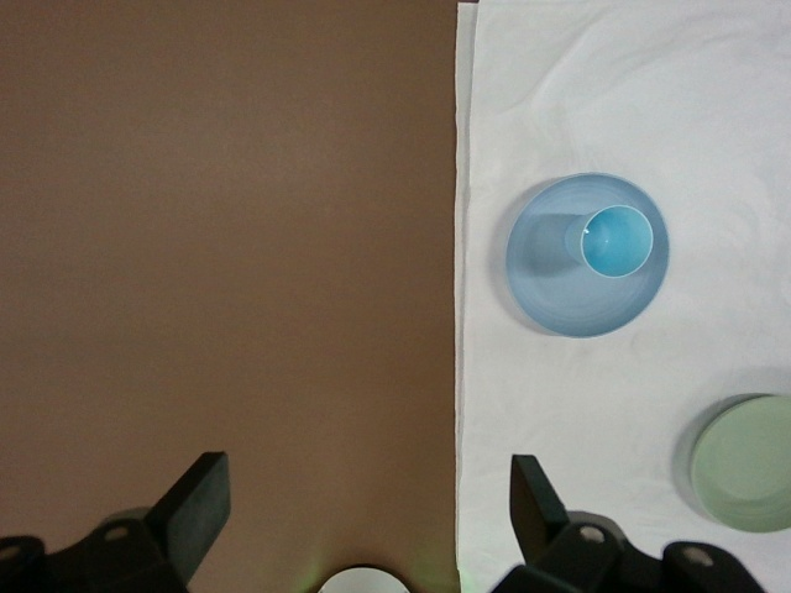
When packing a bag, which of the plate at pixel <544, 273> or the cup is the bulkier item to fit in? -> The plate
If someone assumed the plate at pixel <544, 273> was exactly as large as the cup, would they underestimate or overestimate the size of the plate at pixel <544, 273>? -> Underestimate
